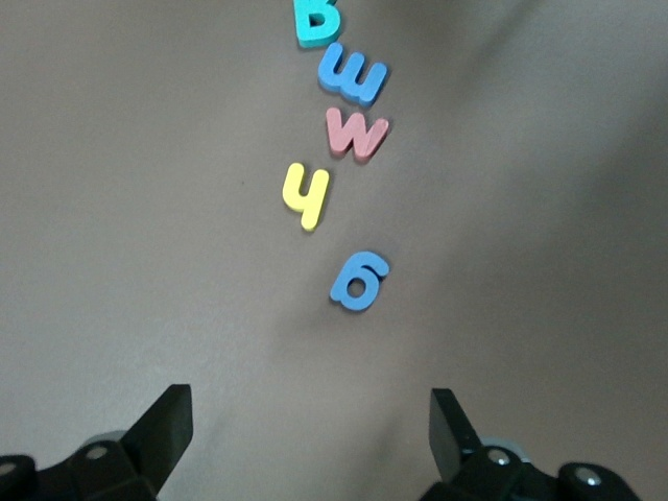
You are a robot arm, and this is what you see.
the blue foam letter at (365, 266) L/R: right
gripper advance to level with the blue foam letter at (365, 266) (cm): 6.6
